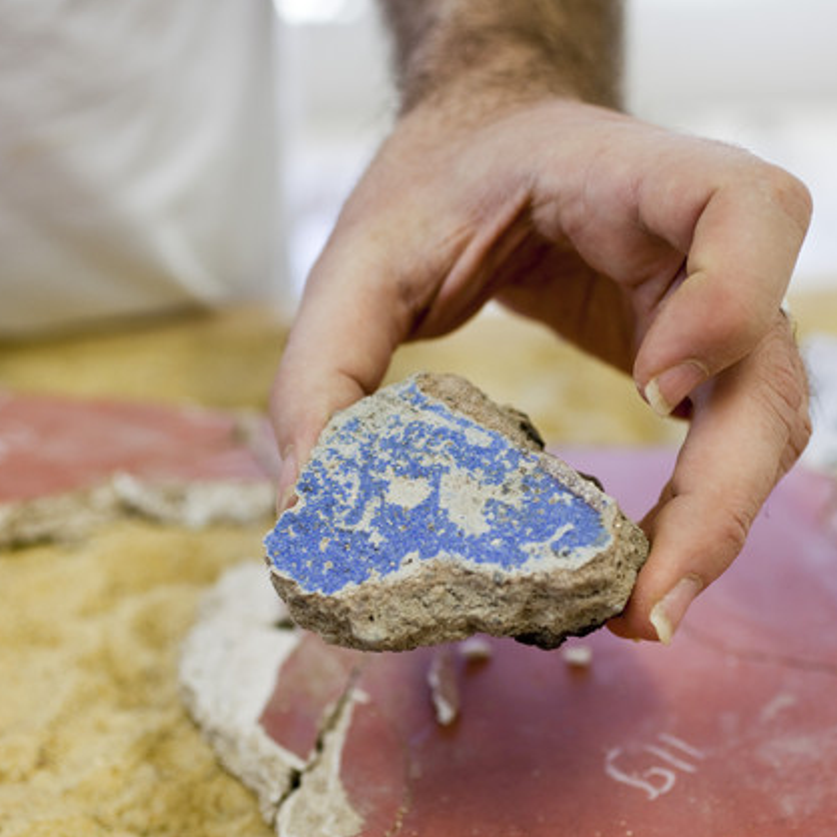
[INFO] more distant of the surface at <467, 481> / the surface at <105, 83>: the surface at <105, 83>
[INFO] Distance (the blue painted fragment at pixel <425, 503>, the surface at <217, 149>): 299 millimeters
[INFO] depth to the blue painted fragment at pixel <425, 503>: 348 millimeters
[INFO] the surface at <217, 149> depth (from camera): 614 millimeters
